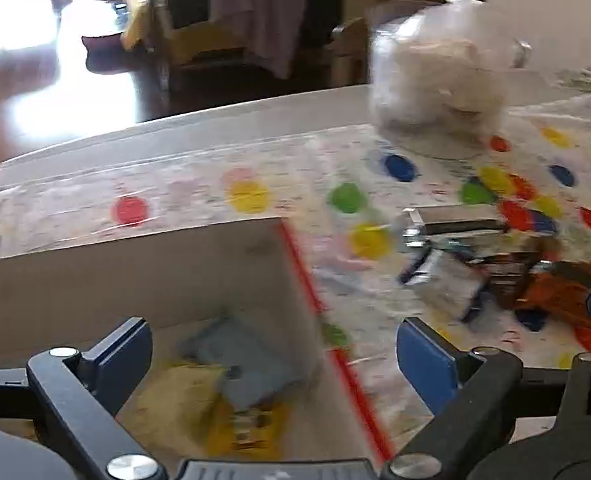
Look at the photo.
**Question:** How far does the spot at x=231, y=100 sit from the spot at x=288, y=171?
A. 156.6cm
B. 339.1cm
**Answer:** A

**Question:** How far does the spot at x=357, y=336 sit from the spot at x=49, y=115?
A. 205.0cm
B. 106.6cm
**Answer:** A

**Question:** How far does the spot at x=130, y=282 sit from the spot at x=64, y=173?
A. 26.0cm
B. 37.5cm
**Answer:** A

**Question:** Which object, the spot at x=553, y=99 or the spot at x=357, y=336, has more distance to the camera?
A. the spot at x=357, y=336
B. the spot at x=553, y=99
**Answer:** B

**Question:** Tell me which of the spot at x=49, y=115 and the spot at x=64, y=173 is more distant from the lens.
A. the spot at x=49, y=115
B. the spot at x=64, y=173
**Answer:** A

